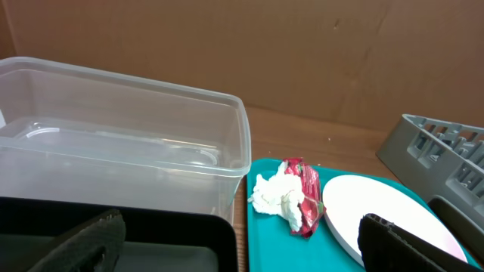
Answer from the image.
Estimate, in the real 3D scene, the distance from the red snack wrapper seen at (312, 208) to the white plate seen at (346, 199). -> 8.6 centimeters
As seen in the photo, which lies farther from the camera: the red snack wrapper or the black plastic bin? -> The red snack wrapper
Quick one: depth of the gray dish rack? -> 41.3 centimeters
